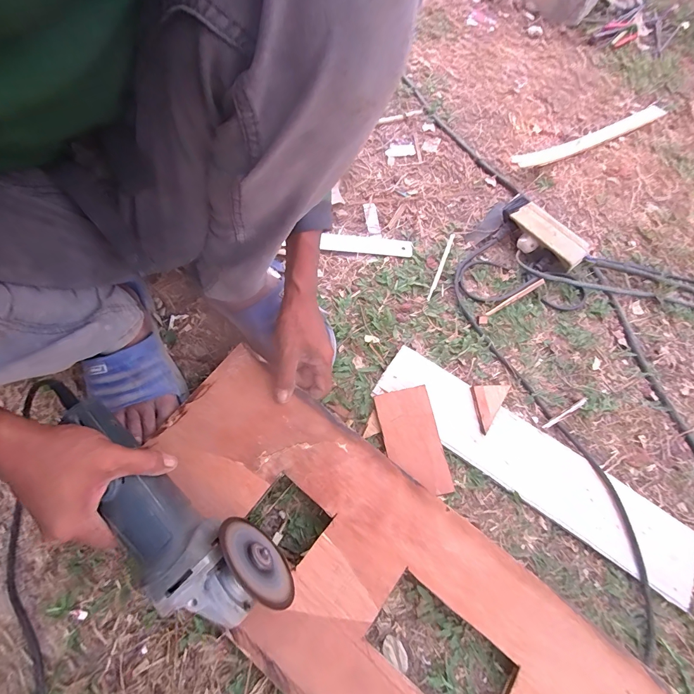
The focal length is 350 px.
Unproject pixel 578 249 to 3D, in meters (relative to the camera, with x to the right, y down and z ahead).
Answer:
(0.380, -0.161, 0.581)

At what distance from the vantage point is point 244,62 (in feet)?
0.594

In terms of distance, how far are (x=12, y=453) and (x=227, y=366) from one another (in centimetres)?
22.2

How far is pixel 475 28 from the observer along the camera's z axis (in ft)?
3.327

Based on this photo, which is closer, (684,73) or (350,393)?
(350,393)

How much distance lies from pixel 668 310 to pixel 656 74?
2.622 ft

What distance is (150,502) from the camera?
0.331 metres

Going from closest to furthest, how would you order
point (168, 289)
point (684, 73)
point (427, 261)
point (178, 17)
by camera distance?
point (178, 17) < point (168, 289) < point (427, 261) < point (684, 73)

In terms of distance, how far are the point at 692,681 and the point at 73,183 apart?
81.6 cm

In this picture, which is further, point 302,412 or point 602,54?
point 602,54

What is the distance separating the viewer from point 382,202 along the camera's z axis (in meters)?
0.700

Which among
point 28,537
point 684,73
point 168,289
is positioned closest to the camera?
point 28,537

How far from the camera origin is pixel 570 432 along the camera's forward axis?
51.0 cm

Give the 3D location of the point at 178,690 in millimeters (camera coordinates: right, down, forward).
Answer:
(-175, 357, 368)

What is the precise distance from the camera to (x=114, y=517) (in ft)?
1.063

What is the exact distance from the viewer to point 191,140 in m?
0.248

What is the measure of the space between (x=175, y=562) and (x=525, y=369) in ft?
1.694

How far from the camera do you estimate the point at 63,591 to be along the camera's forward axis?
40.1 centimetres

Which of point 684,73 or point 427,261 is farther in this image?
point 684,73

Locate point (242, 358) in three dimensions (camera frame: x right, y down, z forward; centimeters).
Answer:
(-14.1, 1.5, 47.6)

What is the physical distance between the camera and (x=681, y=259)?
25.98 inches

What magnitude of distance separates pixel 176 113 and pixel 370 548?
44.1 cm

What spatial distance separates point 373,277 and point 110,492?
47.3 centimetres
